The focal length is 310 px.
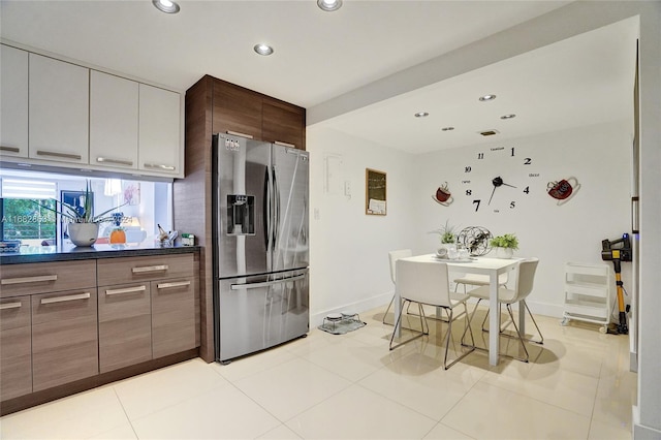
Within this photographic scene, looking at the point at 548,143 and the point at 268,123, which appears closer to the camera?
the point at 268,123

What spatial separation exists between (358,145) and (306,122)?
1.08 meters

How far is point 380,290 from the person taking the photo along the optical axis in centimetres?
466

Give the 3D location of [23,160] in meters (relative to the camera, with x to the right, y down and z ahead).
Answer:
(-2.15, -0.42, 2.19)

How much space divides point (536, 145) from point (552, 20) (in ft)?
9.12

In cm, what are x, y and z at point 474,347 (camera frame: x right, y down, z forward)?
(138, 122, 300)

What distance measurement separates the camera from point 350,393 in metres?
2.21

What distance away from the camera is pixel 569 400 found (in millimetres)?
2100

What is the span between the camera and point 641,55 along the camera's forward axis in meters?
1.62

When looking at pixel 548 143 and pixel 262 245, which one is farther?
pixel 548 143

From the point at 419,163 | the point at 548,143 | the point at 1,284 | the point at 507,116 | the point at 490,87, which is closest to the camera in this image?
the point at 1,284

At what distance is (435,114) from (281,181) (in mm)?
1842

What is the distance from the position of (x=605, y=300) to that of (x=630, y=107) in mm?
2106

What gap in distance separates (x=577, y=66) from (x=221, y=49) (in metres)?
2.66

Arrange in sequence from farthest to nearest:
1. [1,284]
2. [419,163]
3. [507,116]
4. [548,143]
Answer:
1. [419,163]
2. [548,143]
3. [507,116]
4. [1,284]

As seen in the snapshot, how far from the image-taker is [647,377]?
1598 millimetres

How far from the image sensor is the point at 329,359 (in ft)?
9.04

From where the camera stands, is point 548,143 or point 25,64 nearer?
point 25,64

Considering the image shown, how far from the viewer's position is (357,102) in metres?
2.93

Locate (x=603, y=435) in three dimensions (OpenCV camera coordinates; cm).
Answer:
(153, 121, 176)

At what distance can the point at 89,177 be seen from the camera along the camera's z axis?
2.76m

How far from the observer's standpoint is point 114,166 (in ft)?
8.41

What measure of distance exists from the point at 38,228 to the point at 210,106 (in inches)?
70.7
